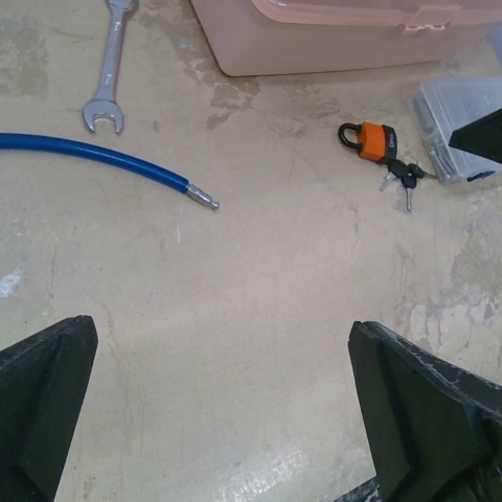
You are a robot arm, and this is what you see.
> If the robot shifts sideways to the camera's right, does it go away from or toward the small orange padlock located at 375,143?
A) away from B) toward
B) toward
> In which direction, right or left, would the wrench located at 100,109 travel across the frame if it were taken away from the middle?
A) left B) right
A) left
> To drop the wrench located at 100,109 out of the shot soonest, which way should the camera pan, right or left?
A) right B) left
A) right
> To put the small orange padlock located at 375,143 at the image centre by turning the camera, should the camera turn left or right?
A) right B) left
A) right
